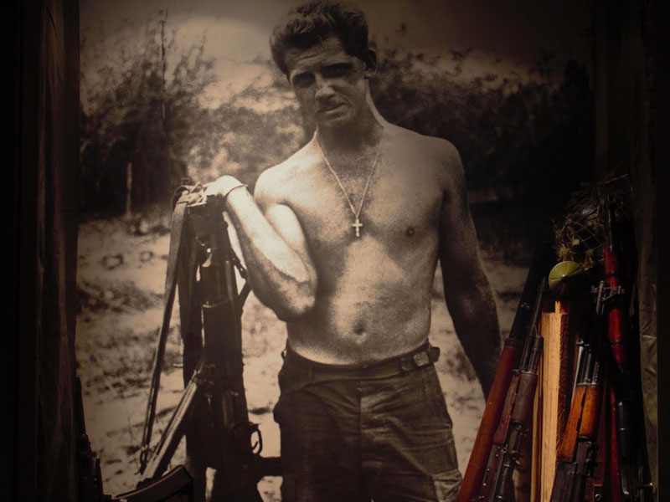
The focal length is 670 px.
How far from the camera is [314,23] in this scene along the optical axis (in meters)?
2.50

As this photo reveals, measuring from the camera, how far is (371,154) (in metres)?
2.53

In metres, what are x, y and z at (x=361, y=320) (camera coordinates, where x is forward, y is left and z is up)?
(2.46, -0.10, -0.26)

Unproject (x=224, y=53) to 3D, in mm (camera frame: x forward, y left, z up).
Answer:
(2490, 410, 730)

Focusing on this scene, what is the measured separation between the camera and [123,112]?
245 cm

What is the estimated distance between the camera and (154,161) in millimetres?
2467

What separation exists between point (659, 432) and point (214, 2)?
2.14 meters

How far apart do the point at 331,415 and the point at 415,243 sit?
0.70 metres

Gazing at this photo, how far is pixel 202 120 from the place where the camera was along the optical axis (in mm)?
2479

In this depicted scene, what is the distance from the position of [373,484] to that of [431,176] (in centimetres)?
116

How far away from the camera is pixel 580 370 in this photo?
92.8 inches

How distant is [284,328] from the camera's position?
247 centimetres

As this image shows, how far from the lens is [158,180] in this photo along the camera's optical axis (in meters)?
2.47

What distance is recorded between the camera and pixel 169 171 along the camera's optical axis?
8.11 feet

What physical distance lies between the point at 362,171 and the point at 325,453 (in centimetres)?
104

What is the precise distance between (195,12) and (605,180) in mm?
1654

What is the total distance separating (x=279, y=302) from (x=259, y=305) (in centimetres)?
8

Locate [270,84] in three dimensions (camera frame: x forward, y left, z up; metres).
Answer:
(2.50, 0.24, 0.62)
